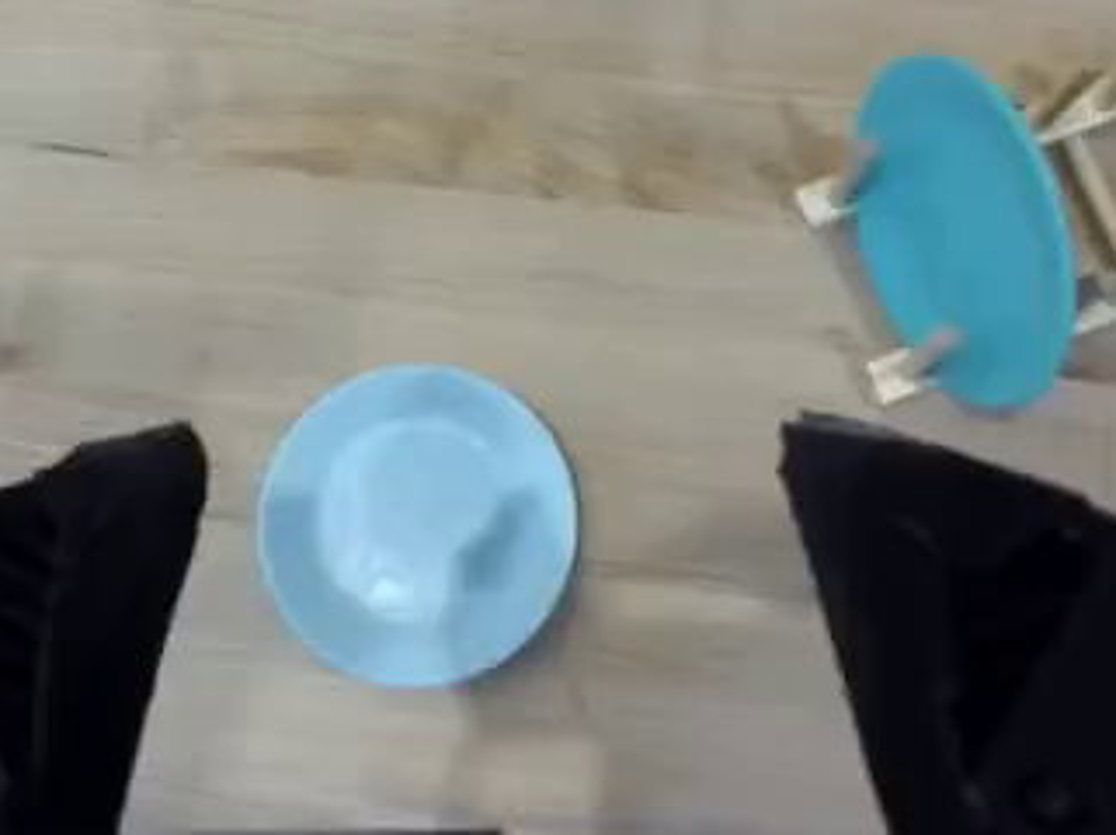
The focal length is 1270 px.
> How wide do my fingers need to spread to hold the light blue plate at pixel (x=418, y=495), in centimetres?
About 11.4 cm across.
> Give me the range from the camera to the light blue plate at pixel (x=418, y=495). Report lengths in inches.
It's 18.0 in away.
